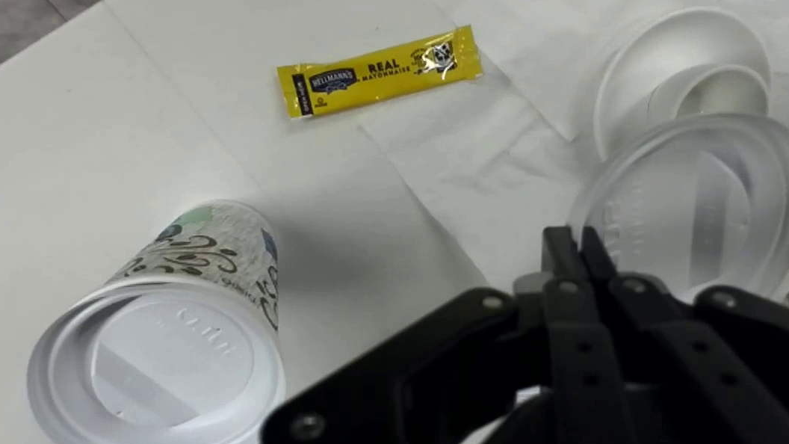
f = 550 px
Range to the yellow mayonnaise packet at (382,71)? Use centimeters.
30.3 cm

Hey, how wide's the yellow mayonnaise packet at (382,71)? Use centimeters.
2.7 cm

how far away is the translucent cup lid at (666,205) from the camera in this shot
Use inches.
7.5 in

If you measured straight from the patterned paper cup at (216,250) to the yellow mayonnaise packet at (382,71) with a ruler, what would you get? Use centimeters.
12.7 cm

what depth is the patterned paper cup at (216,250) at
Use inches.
9.8 in

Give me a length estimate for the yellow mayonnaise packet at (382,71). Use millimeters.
111 mm

